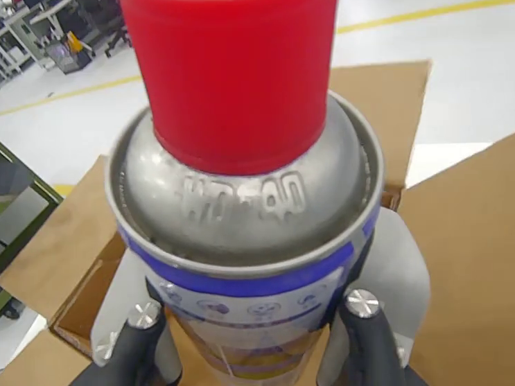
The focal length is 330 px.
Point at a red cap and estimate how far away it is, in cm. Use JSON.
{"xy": [229, 12], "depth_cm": 4.3}
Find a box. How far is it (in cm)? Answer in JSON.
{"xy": [484, 223], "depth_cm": 17.9}
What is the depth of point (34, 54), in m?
4.084
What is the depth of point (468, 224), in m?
0.189
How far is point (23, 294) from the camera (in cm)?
38.7
